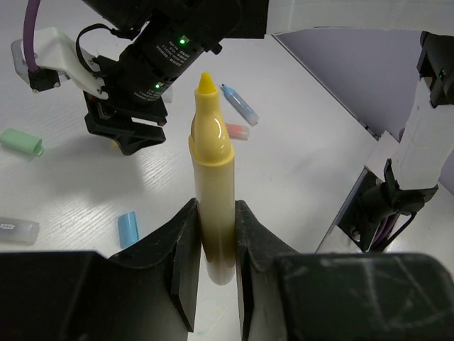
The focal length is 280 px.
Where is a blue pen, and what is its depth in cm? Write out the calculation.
Pixel: (232, 96)
Opposite edges: (221, 84), (256, 123)
Apparent size = sqrt((256 - 221)^2 + (123 - 84)^2) = 52 px
True size ≈ 10.6 cm
Depth = focal length * true size / apparent size = 280 * 10.6 / 52 = 57.1 cm
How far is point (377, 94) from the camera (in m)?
0.727
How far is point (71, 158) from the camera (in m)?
0.375
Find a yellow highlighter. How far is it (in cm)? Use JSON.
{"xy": [210, 145], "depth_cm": 9.5}
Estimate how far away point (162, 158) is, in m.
0.434
